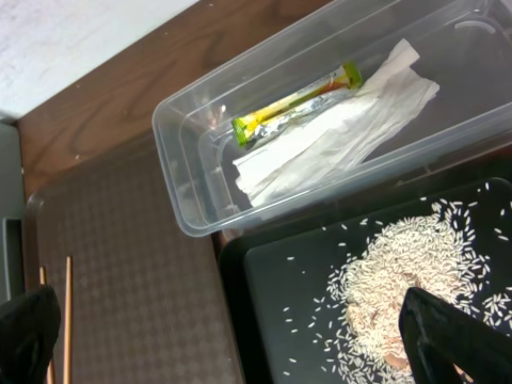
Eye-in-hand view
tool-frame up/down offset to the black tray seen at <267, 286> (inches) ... down by 7
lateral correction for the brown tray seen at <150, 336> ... left
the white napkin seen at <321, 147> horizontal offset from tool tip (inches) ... right by 4
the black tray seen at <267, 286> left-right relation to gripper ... right
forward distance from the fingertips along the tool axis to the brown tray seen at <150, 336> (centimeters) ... 22
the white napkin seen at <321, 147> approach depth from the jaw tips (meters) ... 0.26
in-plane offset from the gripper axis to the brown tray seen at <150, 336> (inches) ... left by 3; down by 10
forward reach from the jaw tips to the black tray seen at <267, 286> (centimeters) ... 21
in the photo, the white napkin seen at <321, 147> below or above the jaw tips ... above
